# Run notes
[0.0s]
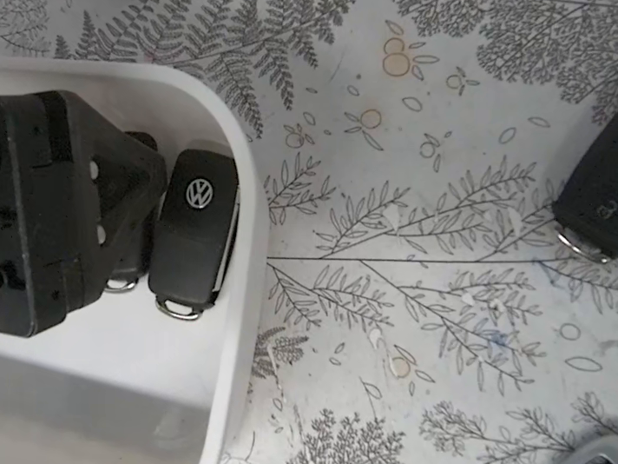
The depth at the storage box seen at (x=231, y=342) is 192 mm.
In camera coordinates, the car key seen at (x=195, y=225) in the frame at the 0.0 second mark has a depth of 247 mm.
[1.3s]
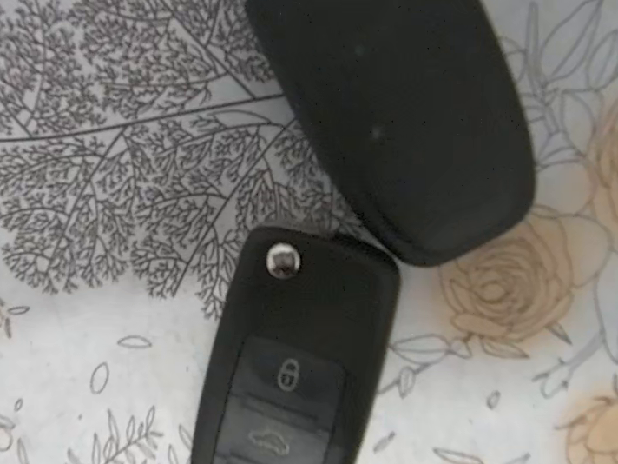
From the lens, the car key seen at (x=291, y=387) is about 117 mm away.
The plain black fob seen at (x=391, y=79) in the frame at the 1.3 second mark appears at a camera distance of 111 mm.
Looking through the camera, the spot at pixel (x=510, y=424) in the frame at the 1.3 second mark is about 137 mm away.
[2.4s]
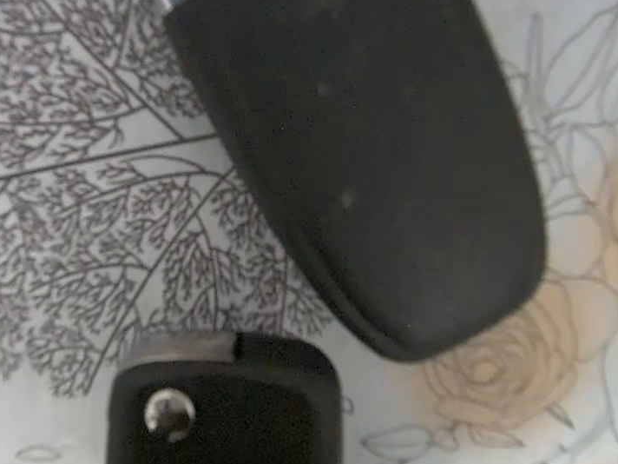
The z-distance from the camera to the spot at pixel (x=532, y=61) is 98 mm.
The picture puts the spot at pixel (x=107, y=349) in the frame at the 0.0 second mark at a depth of 267 mm.
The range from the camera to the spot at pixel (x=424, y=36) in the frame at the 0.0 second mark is 258 mm.
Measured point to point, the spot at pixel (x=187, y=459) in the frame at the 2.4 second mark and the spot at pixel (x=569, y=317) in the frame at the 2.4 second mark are 69 mm apart.
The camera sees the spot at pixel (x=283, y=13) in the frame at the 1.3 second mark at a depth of 110 mm.
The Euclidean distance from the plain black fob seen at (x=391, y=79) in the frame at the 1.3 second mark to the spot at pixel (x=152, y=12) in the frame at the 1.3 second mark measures 54 mm.
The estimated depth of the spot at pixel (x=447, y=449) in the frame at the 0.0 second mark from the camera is 239 mm.
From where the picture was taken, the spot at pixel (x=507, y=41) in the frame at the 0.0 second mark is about 251 mm away.
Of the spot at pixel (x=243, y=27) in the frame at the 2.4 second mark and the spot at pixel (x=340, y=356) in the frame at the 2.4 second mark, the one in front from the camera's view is the spot at pixel (x=243, y=27) in the frame at the 2.4 second mark.
